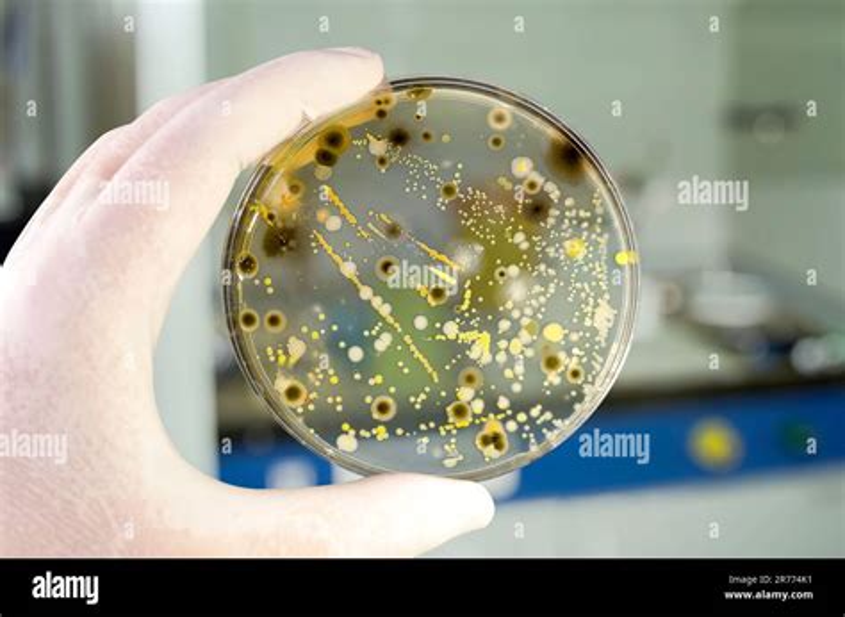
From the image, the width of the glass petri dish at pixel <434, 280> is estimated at 3.6 inches.
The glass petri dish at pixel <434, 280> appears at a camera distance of 11.7 inches.
